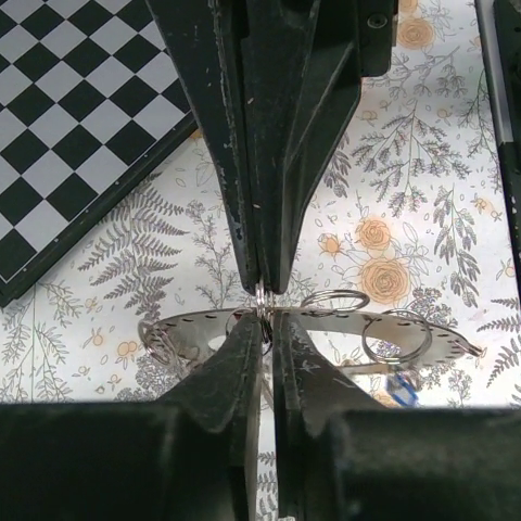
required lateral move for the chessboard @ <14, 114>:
left
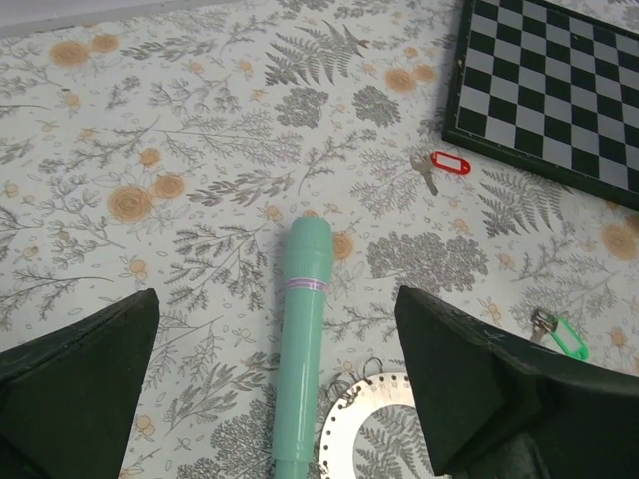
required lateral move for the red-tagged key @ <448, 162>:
right
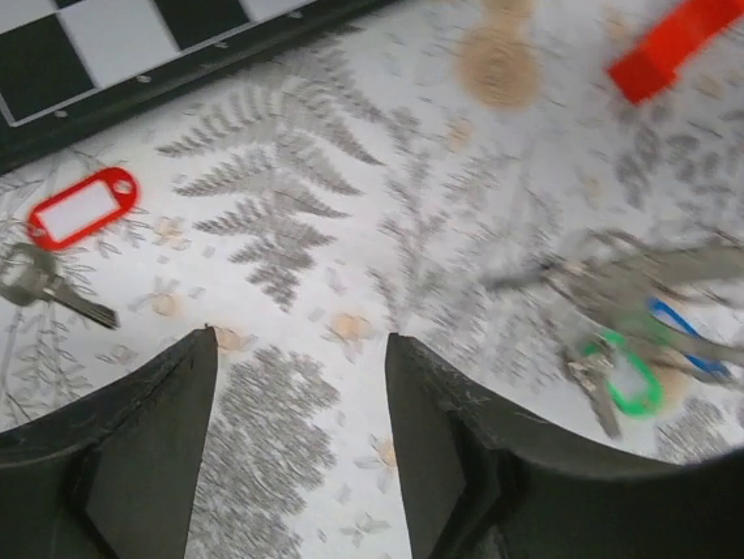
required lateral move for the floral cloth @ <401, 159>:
right
